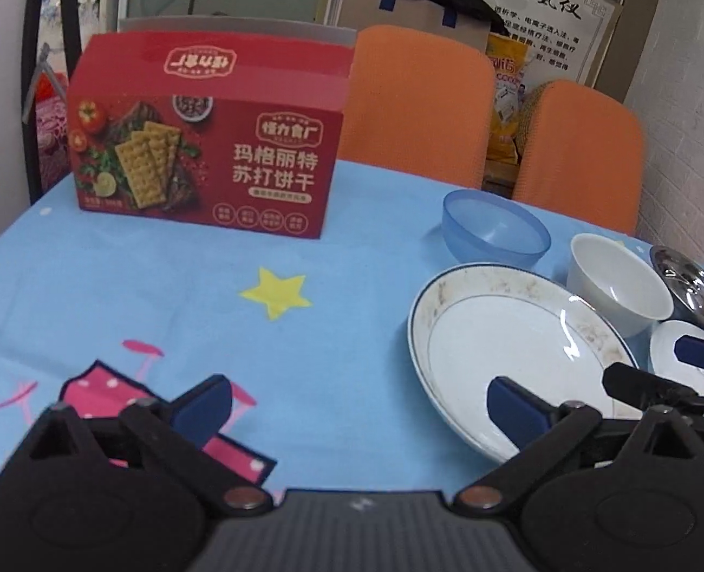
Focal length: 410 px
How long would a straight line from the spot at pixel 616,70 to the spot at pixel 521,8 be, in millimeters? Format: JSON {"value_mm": 401}
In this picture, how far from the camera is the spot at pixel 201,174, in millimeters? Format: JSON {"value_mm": 278}
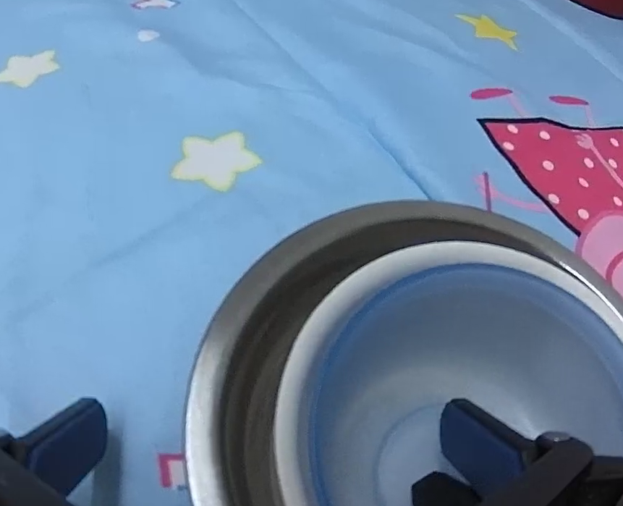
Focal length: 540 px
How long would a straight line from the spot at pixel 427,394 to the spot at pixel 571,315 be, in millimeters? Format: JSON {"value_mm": 48}
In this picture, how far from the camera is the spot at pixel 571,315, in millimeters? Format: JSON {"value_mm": 139}
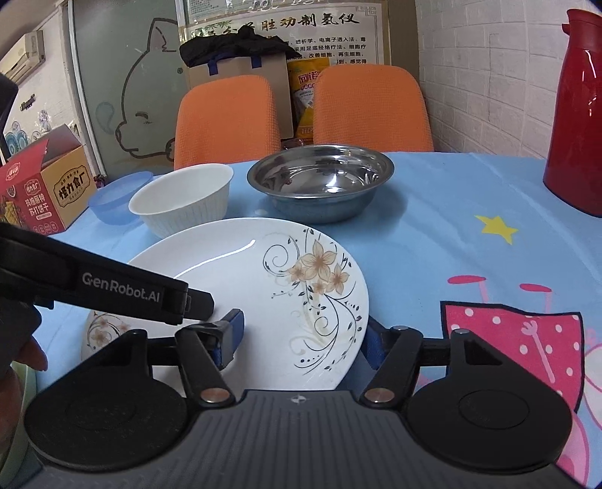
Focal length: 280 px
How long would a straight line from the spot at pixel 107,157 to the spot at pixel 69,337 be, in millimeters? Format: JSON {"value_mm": 1670}
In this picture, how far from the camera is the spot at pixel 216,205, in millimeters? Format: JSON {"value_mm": 244}
